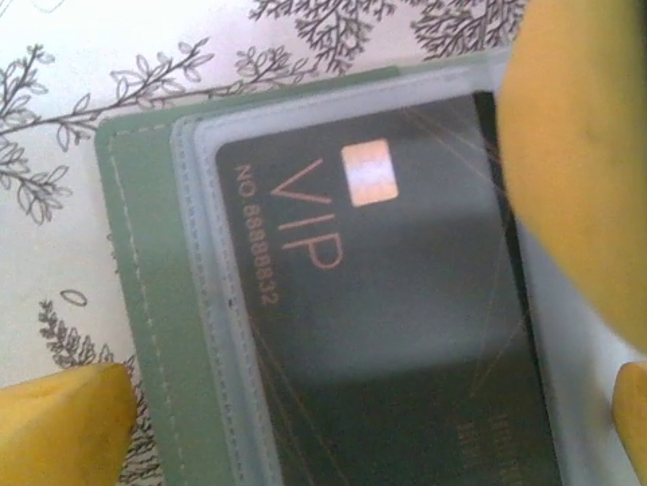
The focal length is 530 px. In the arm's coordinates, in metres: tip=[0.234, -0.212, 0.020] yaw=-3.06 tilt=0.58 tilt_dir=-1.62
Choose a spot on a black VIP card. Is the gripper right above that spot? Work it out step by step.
Black VIP card: at (370, 224)
Spot straight below the gripper: (392, 383)
Error right in the image ≈ -0.004 m
Error up in the image ≈ 0.028 m
Image right, in the arm's axes = (cos(yaw), sin(yaw)) = (cos(-3.06), sin(-3.06)) = (-0.997, -0.082)
Image up, in the arm's axes = (-sin(yaw), cos(yaw)) = (0.082, -0.997)
Move = error right × image right + error up × image up = -0.004 × (-0.997, -0.082) + 0.028 × (0.082, -0.997) = (0.006, -0.028) m
Goal = tip + move = (0.234, -0.212) + (0.006, -0.028) = (0.240, -0.240) m
Length of the move = √(0.006² + (-0.028)²) = 0.029 m
Lined up (within 0.02 m)? 0.029 ≥ 0.02, so no
